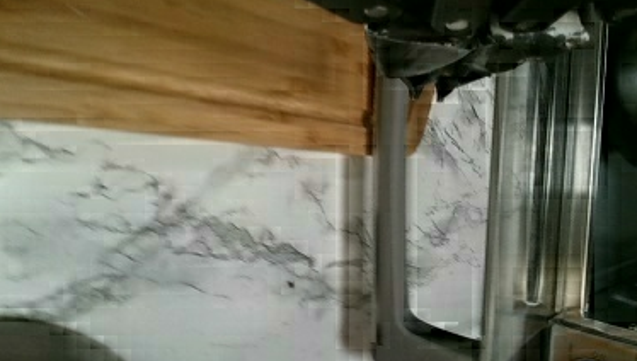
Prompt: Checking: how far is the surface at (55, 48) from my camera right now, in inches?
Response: The depth is 6.9 in.

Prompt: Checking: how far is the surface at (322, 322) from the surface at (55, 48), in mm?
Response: About 184 mm, straight-line.

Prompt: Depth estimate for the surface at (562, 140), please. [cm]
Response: Roughly 37.6 cm.

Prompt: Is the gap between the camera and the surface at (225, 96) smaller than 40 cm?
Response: yes

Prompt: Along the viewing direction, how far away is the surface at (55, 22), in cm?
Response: That's 17.5 cm.

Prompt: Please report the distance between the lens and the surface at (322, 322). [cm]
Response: That's 28.4 cm.

